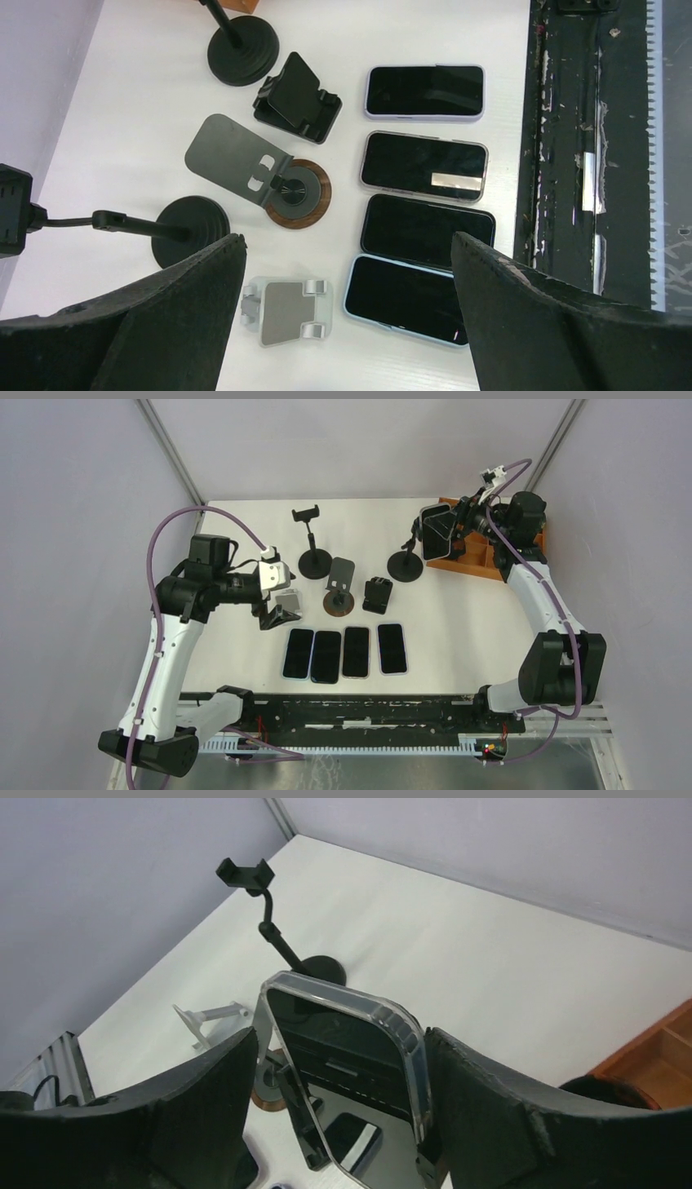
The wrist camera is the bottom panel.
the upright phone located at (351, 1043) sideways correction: right 0.4 cm
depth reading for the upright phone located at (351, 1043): 12.8 cm
